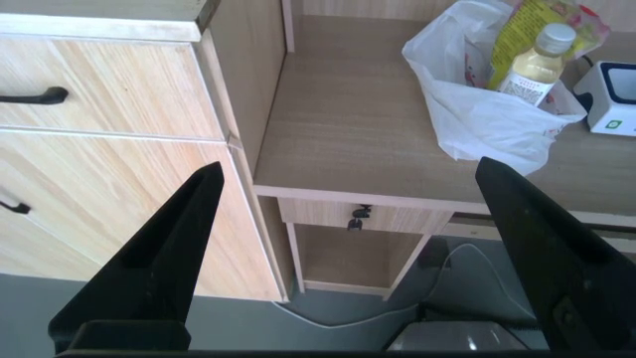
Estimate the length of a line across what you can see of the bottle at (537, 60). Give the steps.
Actual span ~ 5.5 cm
Edges: (524, 52), (560, 74)
Span in the image = sqrt((560 - 524)**2 + (74 - 52)**2) = 42 px
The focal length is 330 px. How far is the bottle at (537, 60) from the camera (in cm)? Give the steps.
Distance from the camera = focal length * actual span / span in the image = 330 * 5.5 / 42 = 43.2 cm
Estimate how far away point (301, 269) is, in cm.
89.7
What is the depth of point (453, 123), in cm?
49.6
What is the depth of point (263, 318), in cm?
106.1
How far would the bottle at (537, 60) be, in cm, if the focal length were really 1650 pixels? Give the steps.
Distance from the camera = focal length * actual span / span in the image = 1650 * 5.5 / 42 = 216.1 cm
